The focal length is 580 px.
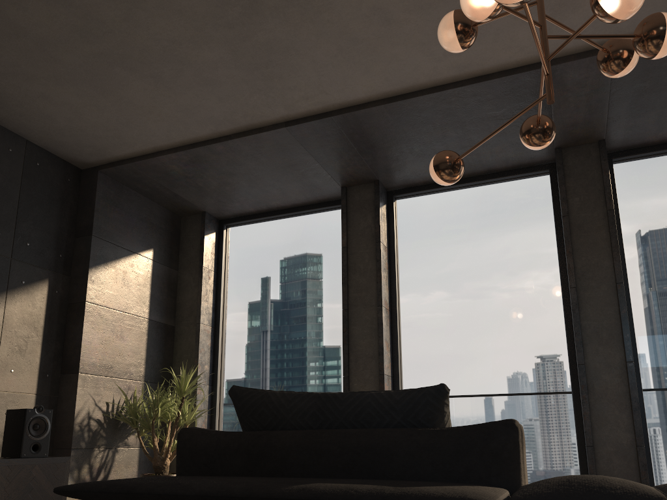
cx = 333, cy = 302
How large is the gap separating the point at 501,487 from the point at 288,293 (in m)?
4.83

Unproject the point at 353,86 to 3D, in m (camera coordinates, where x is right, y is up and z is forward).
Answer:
(0.14, 1.51, 4.02)

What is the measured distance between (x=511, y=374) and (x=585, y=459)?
2.79ft

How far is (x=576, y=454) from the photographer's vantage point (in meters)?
4.50

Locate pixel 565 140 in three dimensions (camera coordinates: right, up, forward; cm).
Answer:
(188, 131, 466)

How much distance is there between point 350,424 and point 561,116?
12.7 ft

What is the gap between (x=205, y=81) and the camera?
394 cm

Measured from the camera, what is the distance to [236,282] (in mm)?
6070

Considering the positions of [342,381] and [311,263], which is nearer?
[342,381]

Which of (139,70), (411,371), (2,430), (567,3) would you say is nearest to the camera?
(567,3)

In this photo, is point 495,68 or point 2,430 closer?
point 495,68

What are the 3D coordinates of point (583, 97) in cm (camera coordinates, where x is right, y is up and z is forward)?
(177, 145, 407)

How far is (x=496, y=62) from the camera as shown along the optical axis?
3771 mm

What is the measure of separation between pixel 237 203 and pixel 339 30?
8.75 feet

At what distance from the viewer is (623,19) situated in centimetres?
214

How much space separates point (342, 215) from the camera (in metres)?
5.41

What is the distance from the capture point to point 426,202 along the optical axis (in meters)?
5.44

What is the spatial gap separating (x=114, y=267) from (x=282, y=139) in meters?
1.94

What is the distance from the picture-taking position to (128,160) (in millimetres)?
5007

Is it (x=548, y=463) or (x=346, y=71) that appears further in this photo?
(x=548, y=463)

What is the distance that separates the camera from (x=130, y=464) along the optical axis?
515 cm

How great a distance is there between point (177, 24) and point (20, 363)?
2.79 meters

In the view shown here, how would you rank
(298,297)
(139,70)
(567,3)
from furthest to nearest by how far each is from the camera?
(298,297)
(139,70)
(567,3)
